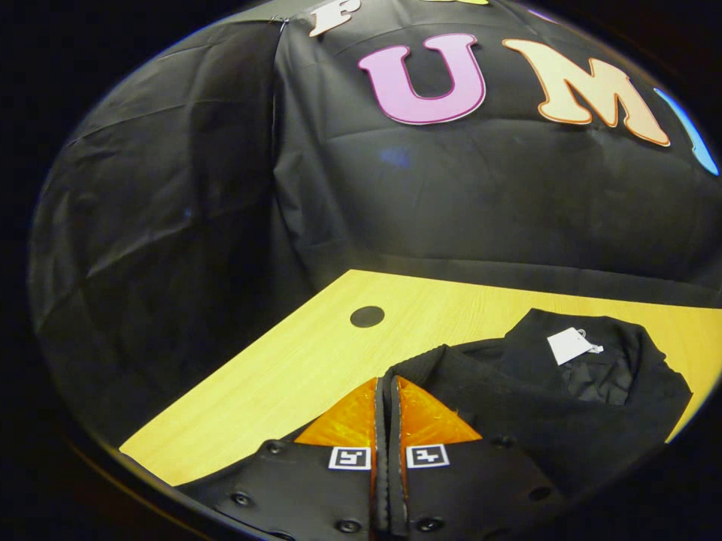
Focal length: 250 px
**What is the distance between the camera and the spot at (396,138)?**
~47.0 cm.

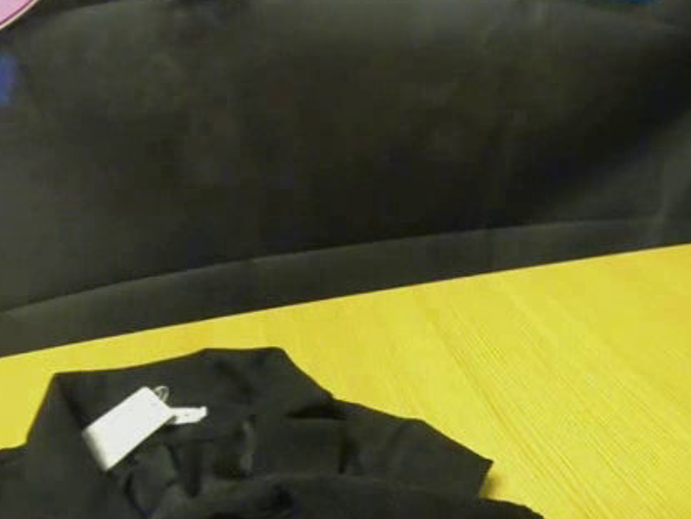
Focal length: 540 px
**What is the distance between the camera and the spot at (550,453)?**
~27.6 cm.

